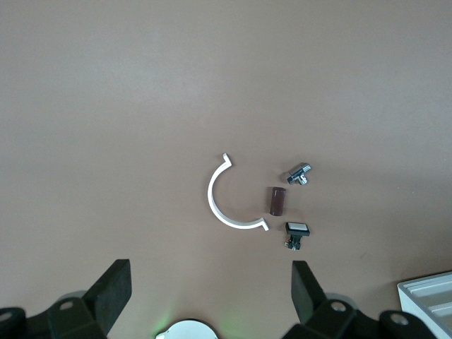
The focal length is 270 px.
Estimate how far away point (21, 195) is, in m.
0.658
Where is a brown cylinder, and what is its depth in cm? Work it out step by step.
Pixel: (278, 193)
Opposite edges: (275, 215), (279, 187)
Size in pixels = √((279 - 275)² + (215 - 187)²) = 28 px
True size ≈ 6.4 cm
Distance from the camera = focal length · true size / size in pixels = 270 · 6.4 / 28 = 61.7 cm
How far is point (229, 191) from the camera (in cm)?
63.5
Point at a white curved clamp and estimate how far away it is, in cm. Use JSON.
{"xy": [227, 220], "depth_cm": 63.0}
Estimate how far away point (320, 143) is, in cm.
60.4
